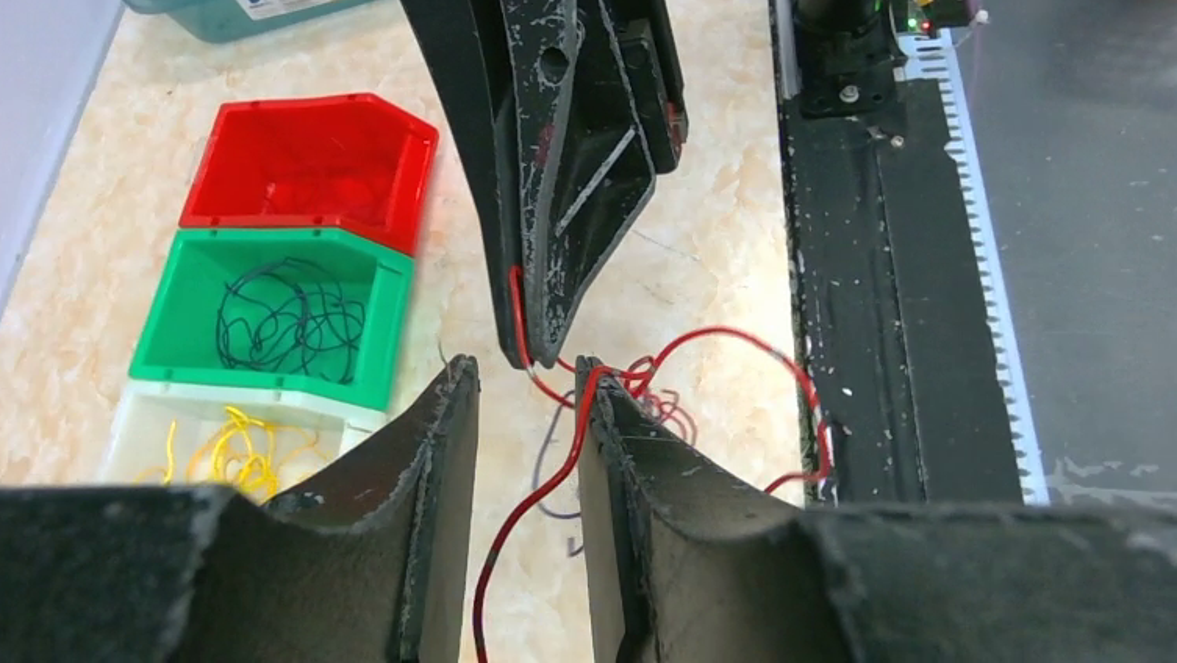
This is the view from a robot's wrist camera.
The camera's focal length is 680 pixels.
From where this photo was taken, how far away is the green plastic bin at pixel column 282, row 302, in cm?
About 56 cm
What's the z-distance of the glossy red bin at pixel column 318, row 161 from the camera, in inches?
About 24 in
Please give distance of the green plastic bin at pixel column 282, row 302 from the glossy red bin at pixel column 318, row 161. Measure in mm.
About 134 mm
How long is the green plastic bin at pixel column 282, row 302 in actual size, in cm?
About 18 cm
